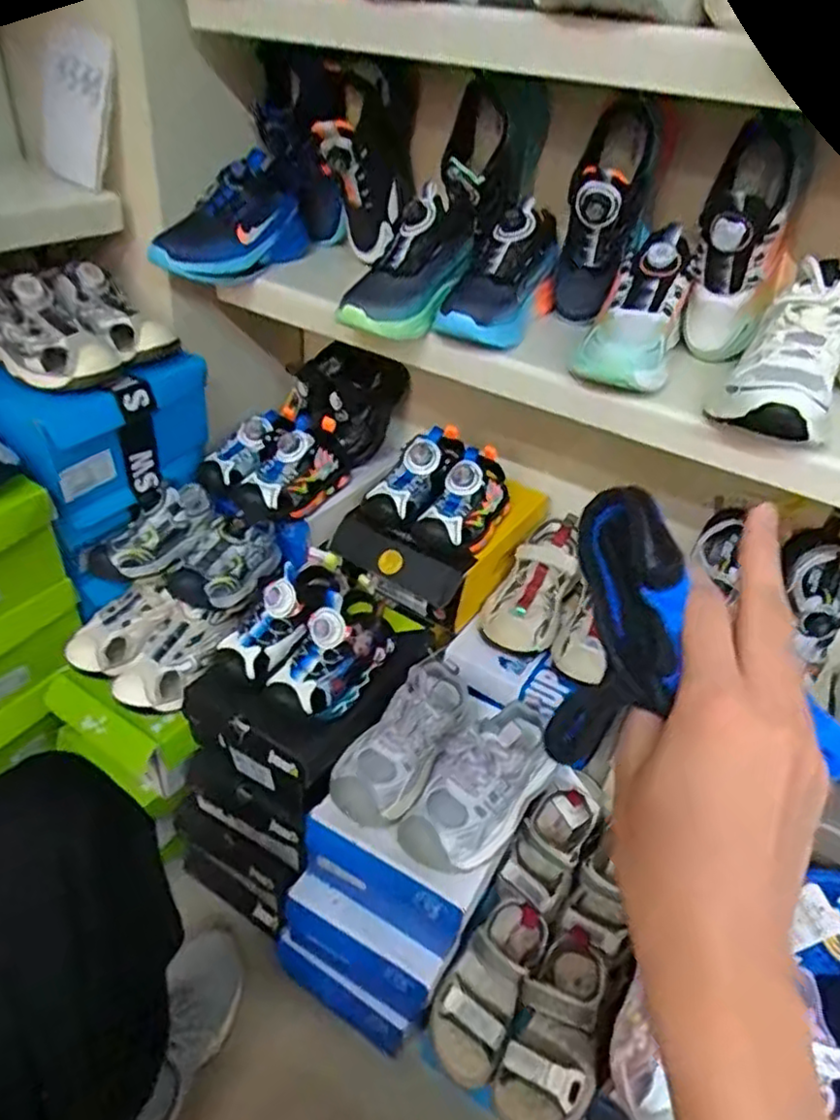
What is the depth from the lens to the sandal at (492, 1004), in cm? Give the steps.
Edges: (523, 901), (450, 1079)
Actual span parallel to the image plane ≈ 19.6 cm
Apparent span = √((523 − 450)² + (1079 − 901)²) = 192 px
Focal length ≈ 680 px
Distance = focal length × actual span / apparent span = 680 × 19.6 / 192 = 69.4 cm
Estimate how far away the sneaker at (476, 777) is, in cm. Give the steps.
Edges: (533, 710), (426, 867)
Actual span parallel to the image plane ≈ 19.1 cm
Apparent span = √((533 − 426)² + (867 − 710)²) = 190 px
Distance = focal length × actual span / apparent span = 680 × 19.1 / 190 = 68.4 cm
